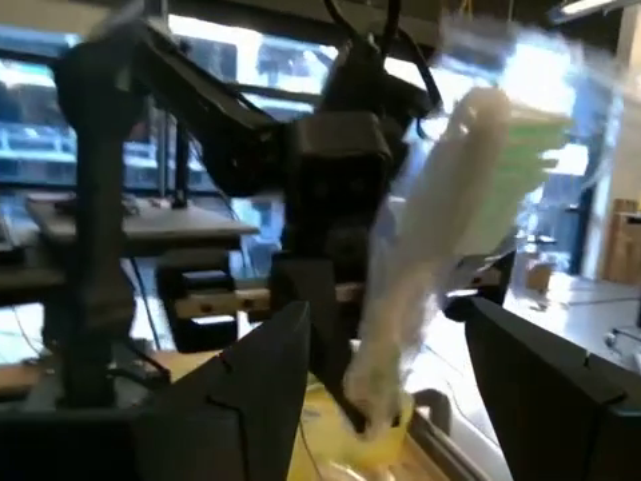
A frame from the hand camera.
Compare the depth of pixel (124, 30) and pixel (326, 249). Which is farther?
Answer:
pixel (124, 30)
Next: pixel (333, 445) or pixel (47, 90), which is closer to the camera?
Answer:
pixel (333, 445)
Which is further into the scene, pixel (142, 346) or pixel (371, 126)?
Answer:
pixel (142, 346)
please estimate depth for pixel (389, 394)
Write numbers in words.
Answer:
fifteen centimetres
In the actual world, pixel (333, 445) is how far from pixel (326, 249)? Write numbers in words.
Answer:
thirty centimetres
